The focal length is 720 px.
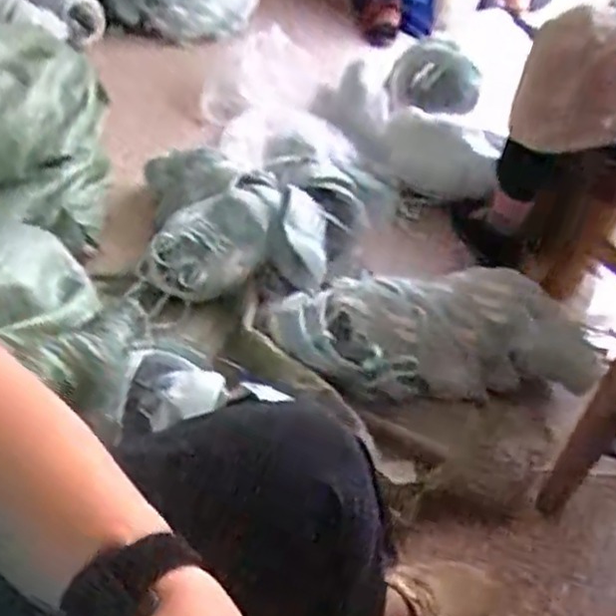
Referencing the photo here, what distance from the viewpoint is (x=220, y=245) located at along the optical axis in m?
1.24

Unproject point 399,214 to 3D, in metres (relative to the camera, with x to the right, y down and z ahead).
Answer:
(0.192, -0.197, 1.528)

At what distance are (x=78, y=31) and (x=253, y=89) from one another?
602 mm

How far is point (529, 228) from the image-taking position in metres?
1.41

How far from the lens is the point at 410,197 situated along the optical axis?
167.4 cm

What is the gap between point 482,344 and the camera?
3.584 feet

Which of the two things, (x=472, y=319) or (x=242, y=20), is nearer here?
(x=472, y=319)

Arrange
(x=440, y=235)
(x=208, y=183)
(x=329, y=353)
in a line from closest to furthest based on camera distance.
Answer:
(x=329, y=353), (x=208, y=183), (x=440, y=235)

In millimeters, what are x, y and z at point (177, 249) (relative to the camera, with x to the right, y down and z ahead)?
(-227, -101, 1238)

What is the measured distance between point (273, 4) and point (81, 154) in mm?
1307

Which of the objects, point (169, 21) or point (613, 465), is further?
point (169, 21)

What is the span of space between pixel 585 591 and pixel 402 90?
4.199 feet

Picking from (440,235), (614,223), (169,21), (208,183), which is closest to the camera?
(614,223)

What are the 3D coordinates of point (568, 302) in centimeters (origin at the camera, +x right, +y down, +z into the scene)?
(49.2, -1.0, 137.8)

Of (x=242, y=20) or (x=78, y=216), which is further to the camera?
(x=242, y=20)

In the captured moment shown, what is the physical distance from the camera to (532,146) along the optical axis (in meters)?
1.36

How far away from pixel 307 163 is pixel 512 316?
513 mm

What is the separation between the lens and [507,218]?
1476 mm

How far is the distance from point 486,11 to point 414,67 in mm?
680

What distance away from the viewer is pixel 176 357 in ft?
2.91

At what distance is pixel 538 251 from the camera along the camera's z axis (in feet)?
4.61

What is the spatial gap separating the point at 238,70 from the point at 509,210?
81.8cm

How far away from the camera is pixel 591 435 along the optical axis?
3.103 ft
